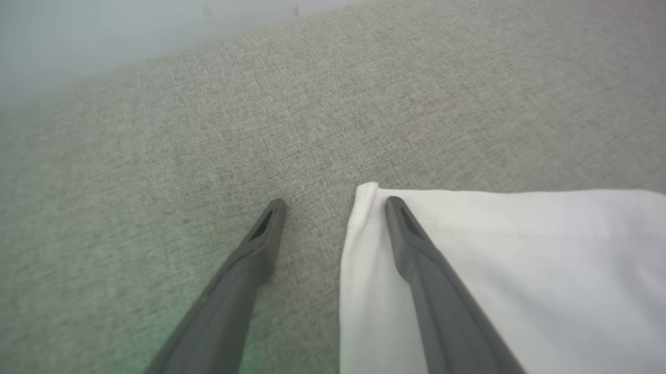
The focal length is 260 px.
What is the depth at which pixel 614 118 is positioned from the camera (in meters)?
0.112
